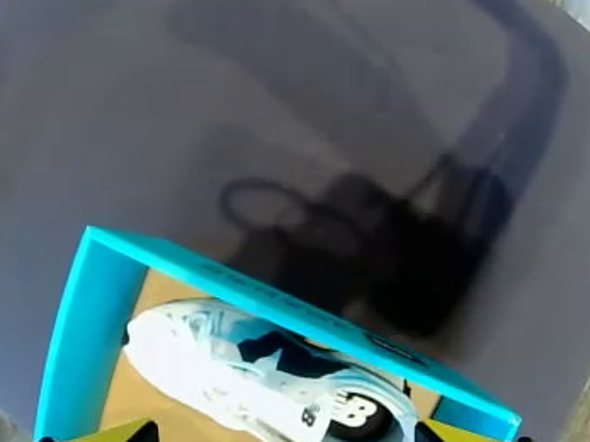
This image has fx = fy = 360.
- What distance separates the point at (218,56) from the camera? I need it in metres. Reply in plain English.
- From where the picture was taken, the point at (218,56) is about 0.404 m away.
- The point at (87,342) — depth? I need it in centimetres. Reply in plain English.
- The distance from the camera to the point at (87,342) is 26.9 cm.
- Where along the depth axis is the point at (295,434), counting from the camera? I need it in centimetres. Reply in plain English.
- The distance from the camera to the point at (295,434) is 24.1 cm.
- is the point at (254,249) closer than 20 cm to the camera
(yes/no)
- No.
